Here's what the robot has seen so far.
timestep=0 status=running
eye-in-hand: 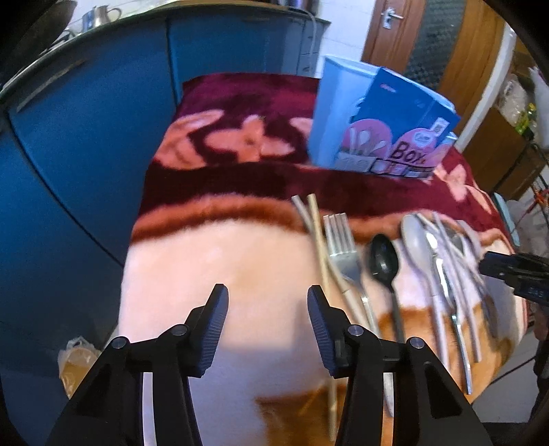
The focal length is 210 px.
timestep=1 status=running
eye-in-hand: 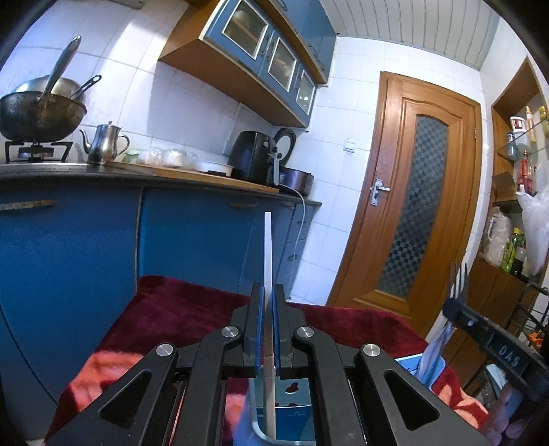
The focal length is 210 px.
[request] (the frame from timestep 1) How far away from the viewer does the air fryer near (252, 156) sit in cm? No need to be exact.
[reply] 101 cm
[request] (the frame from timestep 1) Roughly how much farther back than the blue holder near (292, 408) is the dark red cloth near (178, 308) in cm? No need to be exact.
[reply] 18 cm
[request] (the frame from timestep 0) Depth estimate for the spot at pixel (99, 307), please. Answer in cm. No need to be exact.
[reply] 48 cm
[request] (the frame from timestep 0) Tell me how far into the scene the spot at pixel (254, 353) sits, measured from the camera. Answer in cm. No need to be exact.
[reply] 12 cm
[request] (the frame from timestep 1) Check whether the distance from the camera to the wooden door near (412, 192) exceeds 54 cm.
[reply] yes
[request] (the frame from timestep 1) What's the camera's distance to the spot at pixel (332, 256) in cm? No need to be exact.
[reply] 145 cm
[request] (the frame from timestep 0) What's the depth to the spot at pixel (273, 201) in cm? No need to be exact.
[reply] 18 cm
